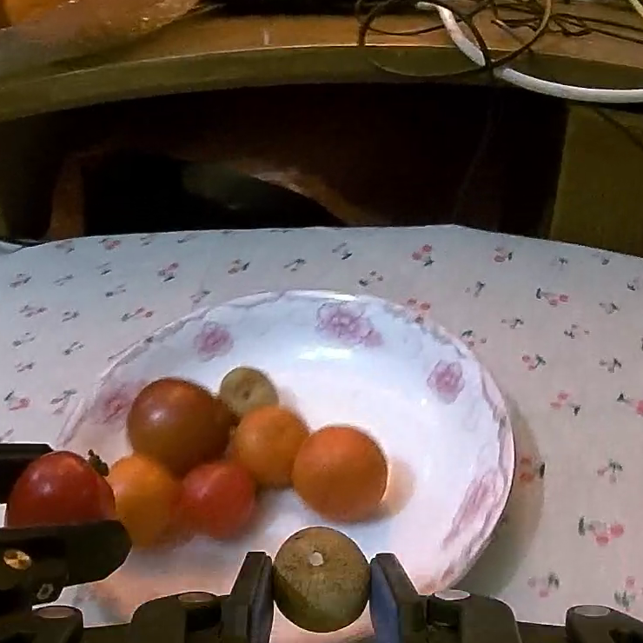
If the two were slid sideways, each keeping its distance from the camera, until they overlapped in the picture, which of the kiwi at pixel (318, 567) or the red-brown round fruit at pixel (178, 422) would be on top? The kiwi.
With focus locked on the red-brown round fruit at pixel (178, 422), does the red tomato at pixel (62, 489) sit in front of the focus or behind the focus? In front of the focus.
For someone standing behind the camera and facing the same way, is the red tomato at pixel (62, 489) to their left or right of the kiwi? Left.
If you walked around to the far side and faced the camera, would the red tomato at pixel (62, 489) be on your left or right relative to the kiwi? Right.
